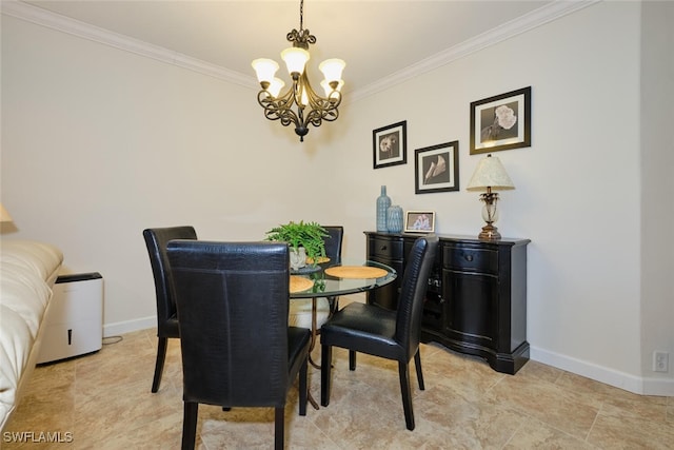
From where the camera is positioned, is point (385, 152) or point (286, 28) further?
point (385, 152)

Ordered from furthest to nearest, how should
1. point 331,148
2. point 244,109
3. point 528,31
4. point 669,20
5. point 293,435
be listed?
point 331,148 > point 244,109 > point 528,31 > point 669,20 > point 293,435

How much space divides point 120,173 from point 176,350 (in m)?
1.60

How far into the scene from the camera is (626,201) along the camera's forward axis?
1.87 metres

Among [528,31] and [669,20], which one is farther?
[528,31]

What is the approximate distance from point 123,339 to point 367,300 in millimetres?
2214

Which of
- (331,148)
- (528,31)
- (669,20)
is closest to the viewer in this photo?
(669,20)

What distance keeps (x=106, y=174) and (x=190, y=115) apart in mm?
922

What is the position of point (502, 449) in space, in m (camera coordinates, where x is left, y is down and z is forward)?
(-0.78, 1.05, 1.39)

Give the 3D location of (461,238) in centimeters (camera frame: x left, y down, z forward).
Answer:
(-97, 11, 232)

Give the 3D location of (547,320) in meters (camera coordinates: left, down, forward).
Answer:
(-1.56, 0.71, 2.21)

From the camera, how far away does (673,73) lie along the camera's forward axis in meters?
1.74

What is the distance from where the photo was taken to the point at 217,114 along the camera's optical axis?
3111 millimetres

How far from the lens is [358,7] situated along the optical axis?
2.12 metres

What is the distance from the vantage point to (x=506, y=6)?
6.97 ft

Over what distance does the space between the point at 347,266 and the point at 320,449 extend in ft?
3.44

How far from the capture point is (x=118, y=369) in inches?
82.1

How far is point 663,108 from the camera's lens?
5.80 feet

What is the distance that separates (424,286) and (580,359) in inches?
56.6

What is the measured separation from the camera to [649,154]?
180cm

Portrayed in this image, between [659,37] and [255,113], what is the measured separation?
3287mm

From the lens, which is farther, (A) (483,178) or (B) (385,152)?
(B) (385,152)

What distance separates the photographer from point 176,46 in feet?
8.82
